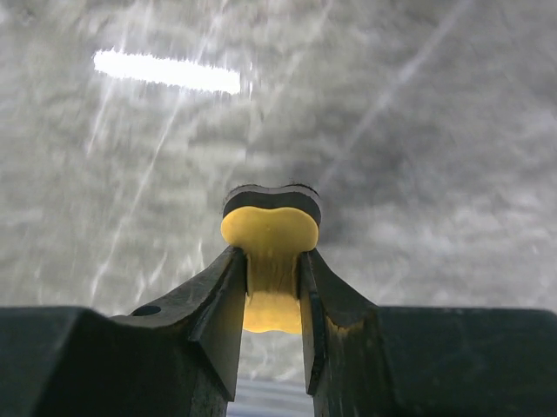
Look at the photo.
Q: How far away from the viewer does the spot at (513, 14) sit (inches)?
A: Its depth is about 5 inches.
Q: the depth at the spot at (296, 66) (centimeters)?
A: Depth: 14 centimeters.
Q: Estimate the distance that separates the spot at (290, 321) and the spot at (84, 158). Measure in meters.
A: approx 0.13 meters
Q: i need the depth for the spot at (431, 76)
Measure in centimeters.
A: Depth: 14 centimeters.
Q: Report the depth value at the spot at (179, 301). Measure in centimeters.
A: Approximately 8 centimeters.
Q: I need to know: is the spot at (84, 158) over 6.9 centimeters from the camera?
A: Yes.
